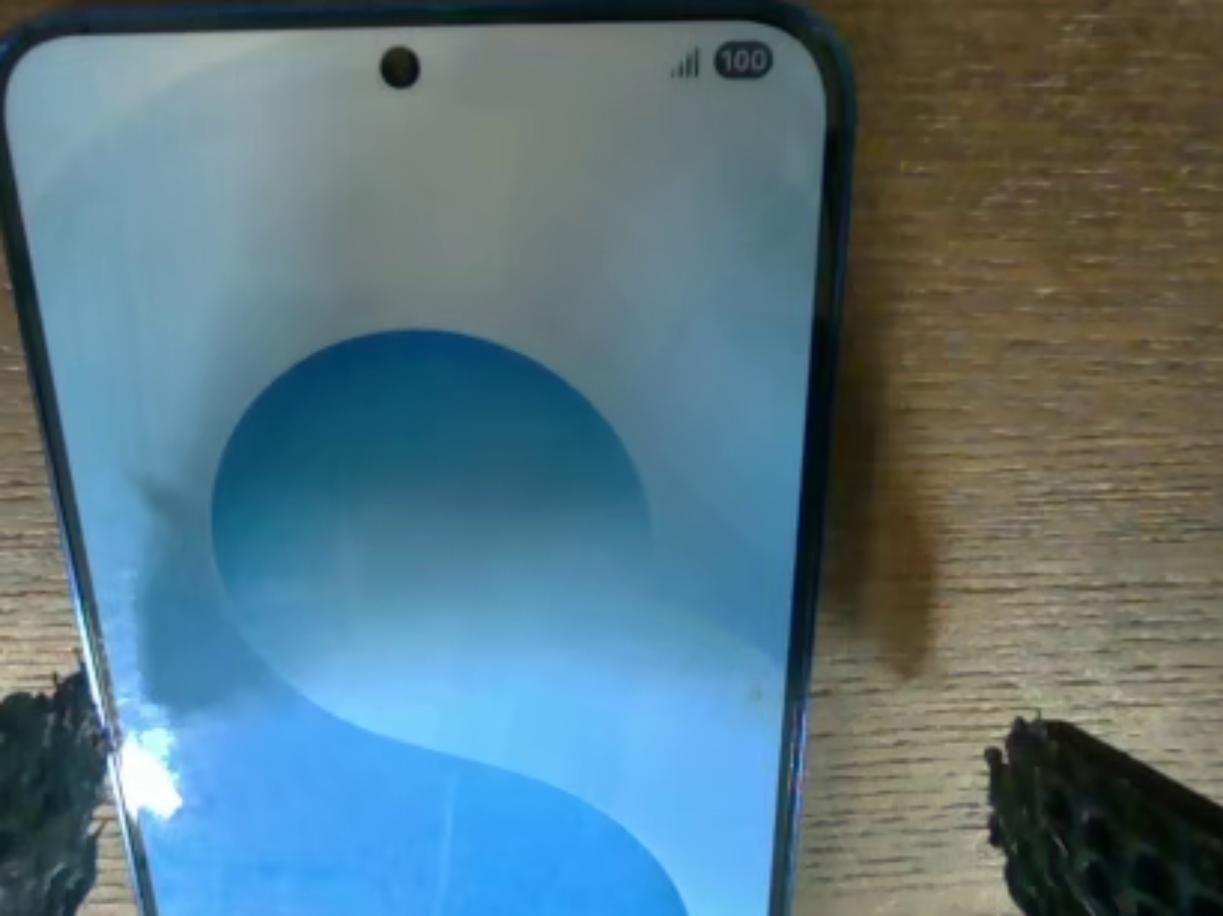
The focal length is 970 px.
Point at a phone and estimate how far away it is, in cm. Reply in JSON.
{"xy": [425, 240], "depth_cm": 8.5}
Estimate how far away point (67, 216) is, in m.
0.087
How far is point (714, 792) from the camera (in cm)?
10.4
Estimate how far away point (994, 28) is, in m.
0.088
